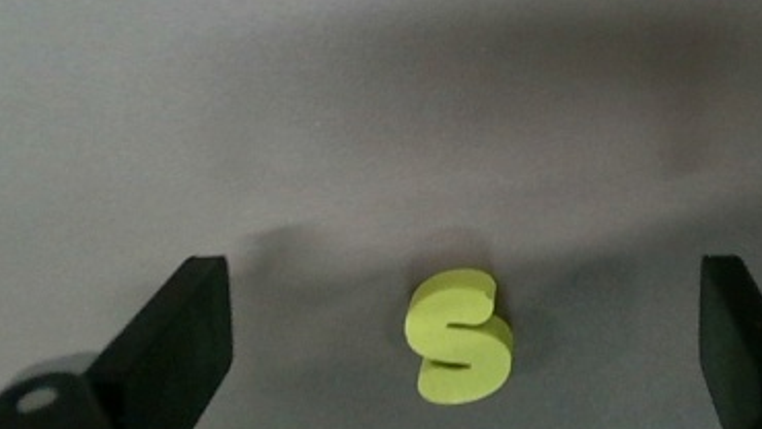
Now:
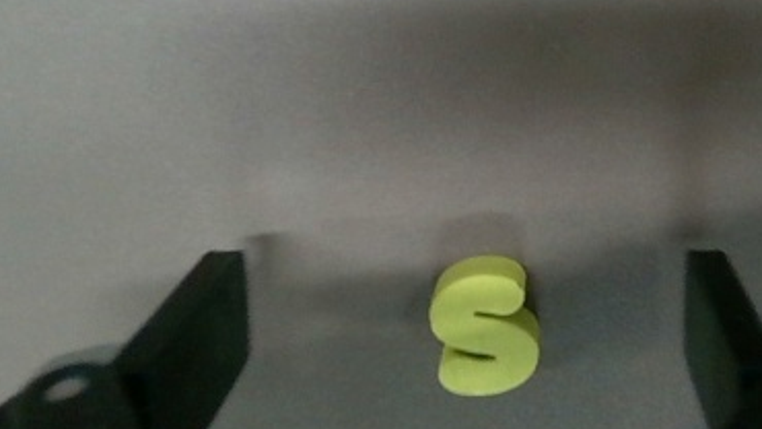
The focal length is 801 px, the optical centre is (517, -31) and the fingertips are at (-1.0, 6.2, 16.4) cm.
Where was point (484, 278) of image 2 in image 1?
[455, 291]
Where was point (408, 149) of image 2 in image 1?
[377, 171]
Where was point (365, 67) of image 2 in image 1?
[330, 97]
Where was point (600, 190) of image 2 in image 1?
[562, 200]
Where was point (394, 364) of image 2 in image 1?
[374, 373]
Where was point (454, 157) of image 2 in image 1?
[420, 176]
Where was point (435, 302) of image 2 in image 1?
[410, 315]
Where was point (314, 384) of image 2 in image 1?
[299, 397]
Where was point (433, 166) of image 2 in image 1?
[401, 185]
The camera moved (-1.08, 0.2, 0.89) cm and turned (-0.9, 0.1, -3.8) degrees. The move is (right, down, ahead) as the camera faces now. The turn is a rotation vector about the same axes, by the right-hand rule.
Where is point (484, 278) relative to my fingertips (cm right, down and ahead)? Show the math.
Match in image 1: (455, 291)
Lens distortion: small
With the camera's turn undone = (455, 291) rotated by (0.9, -0.1, 3.8) degrees = (433, 272)
Parallax in x = 433 - 484 = -51 px
Pixels from centre = 433 - 517 = -84 px
Depth = (focal length × move right - pixels from centre × move ahead) / parallax = (801 × (-1.08) - (-84) × 0.89) / (-51) = (-865.08 - (-74.76)) / (-51) = -790.32 / (-51) = 15.5 cm
Right of the camera = (x - centre x) × depth / focal length = (484 - 517) × 15.5 / 801 = -0.6 cm
Down from the camera = (y - centre y) × depth / focal length = (278 - (-31)) × 15.5 / 801 = 6.0 cm
From the fingertips = (right, down, depth) - fingertips = (-0.6, 6.0, 15.5) - (-1.0, 6.2, 16.4) = (0.4, -0.2, -0.9) cm
Between the fingers? yes
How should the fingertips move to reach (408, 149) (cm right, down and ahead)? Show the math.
Match in image 1: (377, 171)
Lens distortion: small
With the camera's turn undone = (377, 171) rotated by (0.9, -0.1, 3.8) degrees = (363, 148)
Parallax in x = 363 - 408 = -45 px
Pixels from centre = 363 - 517 = -154 px
Depth = (focal length × move right - pixels from centre × move ahead) / parallax = (801 × (-1.08) - (-154) × 0.89) / (-45) = (-865.08 - (-137.06)) / (-45) = -728.02 / (-45) = 16.2 cm
Right of the camera = (x - centre x) × depth / focal length = (408 - 517) × 16.2 / 801 = -2.2 cm
Down from the camera = (y - centre y) × depth / focal length = (149 - (-31)) × 16.2 / 801 = 3.6 cm
From the fingertips = (right, down, depth) - fingertips = (-2.2, 3.6, 16.2) - (-1.0, 6.2, 16.4) = (-1.2, -2.6, -0.2) cm
Between the fingers? no
